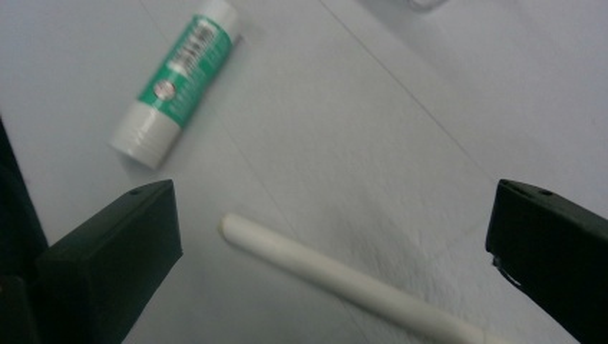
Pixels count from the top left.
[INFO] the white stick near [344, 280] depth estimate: 0.131 metres.
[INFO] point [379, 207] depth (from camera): 0.149 metres.
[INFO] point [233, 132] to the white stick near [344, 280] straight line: 0.095 metres.
